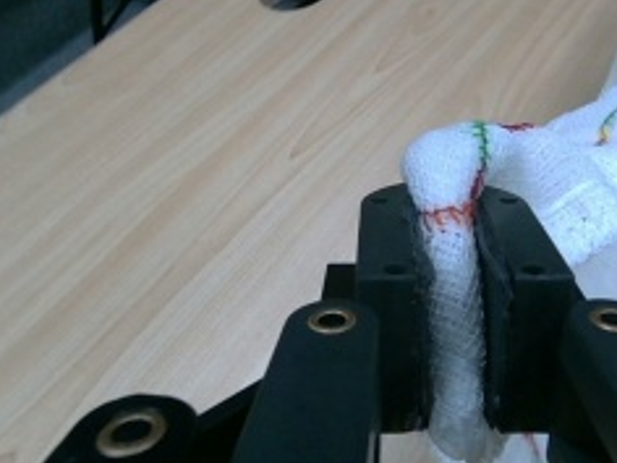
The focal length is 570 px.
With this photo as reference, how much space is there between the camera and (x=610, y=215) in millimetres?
118

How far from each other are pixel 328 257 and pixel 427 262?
0.158m

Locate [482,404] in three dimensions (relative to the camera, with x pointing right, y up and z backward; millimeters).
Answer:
(29, -29, -91)

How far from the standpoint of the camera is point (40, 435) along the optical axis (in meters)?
0.235

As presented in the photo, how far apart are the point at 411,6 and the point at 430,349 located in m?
0.314

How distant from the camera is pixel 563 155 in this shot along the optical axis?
4.66 inches

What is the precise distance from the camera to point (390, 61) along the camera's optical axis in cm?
32.9

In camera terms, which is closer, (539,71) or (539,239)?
(539,239)

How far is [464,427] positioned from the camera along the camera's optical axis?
3.57 inches

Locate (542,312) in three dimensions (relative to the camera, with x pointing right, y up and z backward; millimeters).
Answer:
(34, -12, -78)

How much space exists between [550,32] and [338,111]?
0.437 feet

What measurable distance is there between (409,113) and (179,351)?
164 millimetres

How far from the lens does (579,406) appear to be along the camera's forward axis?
6.9 centimetres

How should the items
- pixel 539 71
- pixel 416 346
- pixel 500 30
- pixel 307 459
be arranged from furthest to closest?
pixel 500 30 > pixel 539 71 > pixel 416 346 > pixel 307 459

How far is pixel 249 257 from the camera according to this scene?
265 mm

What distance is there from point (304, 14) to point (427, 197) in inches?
12.09

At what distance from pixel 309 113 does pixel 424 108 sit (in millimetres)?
63

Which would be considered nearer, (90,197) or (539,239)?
(539,239)

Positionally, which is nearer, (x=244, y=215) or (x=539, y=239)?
(x=539, y=239)

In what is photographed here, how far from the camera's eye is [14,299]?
281 millimetres

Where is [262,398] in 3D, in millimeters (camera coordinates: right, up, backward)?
(-5, -19, -64)

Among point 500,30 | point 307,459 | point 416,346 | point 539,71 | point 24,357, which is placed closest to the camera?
point 307,459

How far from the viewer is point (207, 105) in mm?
339
